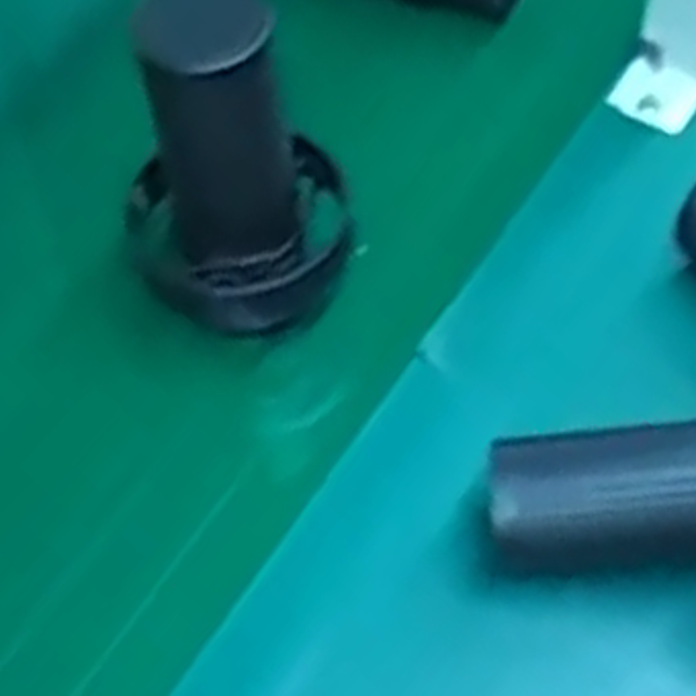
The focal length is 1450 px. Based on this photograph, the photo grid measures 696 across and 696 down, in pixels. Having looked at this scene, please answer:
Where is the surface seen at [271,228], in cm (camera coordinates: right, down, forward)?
(-3.2, -5.0, 62.3)

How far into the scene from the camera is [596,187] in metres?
0.77

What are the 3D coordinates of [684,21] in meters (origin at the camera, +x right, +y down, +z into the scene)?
(0.162, -0.156, 0.707)

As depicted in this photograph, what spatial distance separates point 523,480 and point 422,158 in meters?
0.43

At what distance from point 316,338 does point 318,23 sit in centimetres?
19.8

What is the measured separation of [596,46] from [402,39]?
0.401ft

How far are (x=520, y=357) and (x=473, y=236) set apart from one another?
1.066ft

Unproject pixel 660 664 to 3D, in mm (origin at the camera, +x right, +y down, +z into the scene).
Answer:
(128, 129, 580)

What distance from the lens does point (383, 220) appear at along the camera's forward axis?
3.189 feet

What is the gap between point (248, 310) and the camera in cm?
64.6

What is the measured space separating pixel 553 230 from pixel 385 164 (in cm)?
24.5

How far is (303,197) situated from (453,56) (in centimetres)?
30.6

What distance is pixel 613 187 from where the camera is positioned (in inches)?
30.11

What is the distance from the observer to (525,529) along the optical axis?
567mm

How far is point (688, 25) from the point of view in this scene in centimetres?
70.8

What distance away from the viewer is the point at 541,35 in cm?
91.4

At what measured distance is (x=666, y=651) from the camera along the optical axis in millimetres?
581

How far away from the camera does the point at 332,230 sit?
2.196 ft
